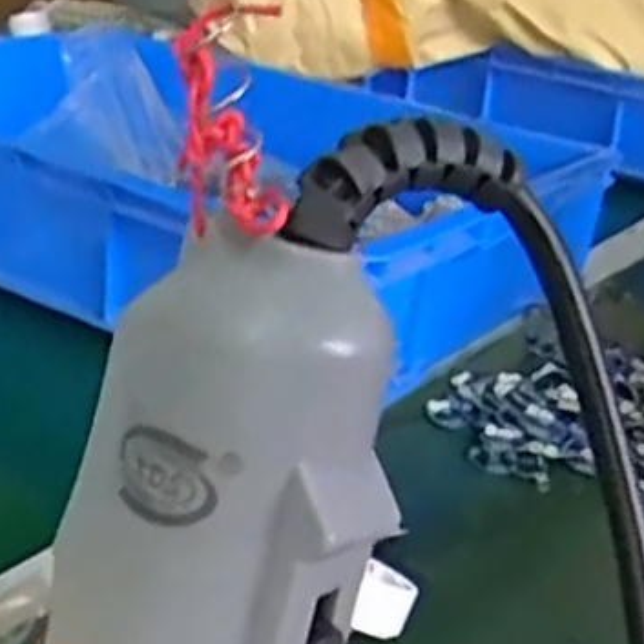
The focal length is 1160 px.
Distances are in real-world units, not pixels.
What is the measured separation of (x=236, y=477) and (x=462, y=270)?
0.66 metres

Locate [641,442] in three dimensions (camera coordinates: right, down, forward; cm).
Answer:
(20.5, 7.7, 74.6)

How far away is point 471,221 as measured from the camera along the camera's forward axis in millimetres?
759

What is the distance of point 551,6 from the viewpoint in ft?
4.38

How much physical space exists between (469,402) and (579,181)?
268mm

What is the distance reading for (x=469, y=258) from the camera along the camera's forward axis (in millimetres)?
788

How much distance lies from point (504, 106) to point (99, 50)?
1.950 feet

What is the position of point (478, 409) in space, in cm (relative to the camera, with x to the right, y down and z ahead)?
(10.2, 5.7, 75.8)

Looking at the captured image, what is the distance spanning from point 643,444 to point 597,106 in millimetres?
648

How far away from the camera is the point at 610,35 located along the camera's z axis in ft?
4.36

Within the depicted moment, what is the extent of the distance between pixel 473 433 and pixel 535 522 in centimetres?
8.6

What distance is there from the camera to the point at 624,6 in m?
1.32

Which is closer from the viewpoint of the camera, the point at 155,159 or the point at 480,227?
the point at 480,227

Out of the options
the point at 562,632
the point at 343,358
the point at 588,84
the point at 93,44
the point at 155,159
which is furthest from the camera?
the point at 588,84

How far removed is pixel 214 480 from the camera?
14.2cm

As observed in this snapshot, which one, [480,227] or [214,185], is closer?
[214,185]

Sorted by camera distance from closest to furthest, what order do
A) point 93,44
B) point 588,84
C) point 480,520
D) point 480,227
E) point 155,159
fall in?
point 480,520 < point 480,227 < point 155,159 < point 93,44 < point 588,84

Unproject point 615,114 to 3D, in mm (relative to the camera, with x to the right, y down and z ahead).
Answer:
(321, -227, 1274)

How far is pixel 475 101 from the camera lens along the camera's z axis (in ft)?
4.86

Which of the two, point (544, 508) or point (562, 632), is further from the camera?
point (544, 508)

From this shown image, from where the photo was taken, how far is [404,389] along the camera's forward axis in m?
0.76

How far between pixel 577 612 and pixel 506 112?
0.93 metres

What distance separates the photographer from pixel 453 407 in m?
0.76
